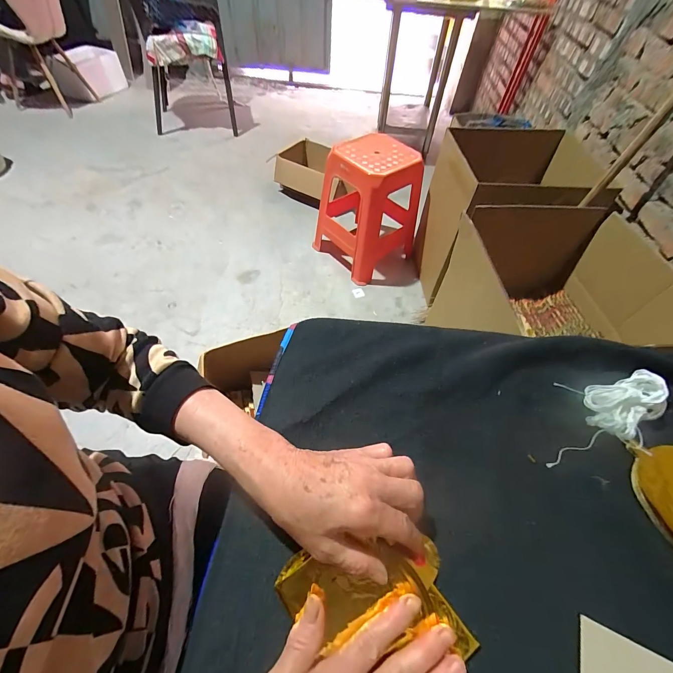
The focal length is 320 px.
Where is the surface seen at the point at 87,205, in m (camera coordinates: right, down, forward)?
(-1.283, -0.675, 1.626)

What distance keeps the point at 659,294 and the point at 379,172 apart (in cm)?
87.5

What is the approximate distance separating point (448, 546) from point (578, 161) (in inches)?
57.26

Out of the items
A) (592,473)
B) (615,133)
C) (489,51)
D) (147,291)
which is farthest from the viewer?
(489,51)

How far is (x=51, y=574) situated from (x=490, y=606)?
1.060ft

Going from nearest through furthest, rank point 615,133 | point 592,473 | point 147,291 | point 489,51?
point 592,473 < point 615,133 < point 147,291 < point 489,51

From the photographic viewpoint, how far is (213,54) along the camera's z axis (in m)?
1.758

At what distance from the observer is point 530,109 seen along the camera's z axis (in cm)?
150.5

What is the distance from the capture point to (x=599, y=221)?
0.882 meters

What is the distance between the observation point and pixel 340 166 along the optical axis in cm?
119.1

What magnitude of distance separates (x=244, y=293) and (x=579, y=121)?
1454mm

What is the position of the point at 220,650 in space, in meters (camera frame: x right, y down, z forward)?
(-0.091, 0.246, 0.248)

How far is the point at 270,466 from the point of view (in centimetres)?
26.3

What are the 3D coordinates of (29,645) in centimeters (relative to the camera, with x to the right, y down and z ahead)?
(-16.2, 16.3, 16.7)

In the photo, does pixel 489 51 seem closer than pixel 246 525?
No

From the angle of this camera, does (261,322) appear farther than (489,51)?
No

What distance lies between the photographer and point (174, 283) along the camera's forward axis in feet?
4.588

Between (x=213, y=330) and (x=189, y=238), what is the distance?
1.878 feet

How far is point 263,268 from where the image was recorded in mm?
1469

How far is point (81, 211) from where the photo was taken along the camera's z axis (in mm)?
1601

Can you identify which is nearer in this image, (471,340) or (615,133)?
(471,340)

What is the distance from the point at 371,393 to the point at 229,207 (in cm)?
158.9

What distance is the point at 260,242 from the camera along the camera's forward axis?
1579 millimetres
